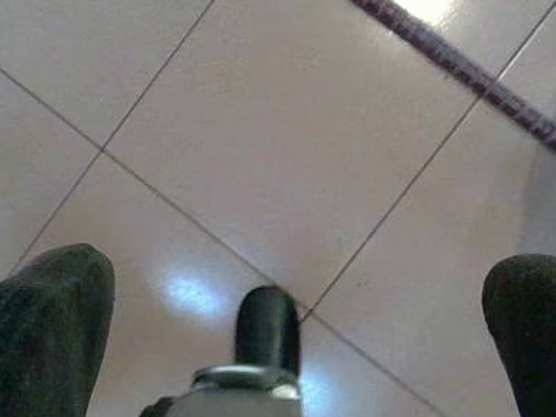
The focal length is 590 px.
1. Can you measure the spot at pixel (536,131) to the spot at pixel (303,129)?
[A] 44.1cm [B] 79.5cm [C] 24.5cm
C
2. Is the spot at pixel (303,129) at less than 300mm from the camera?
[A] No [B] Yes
A
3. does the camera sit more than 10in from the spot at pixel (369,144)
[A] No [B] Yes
B
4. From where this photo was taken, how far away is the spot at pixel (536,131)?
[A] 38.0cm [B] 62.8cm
B
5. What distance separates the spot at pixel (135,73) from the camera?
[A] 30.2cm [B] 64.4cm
B
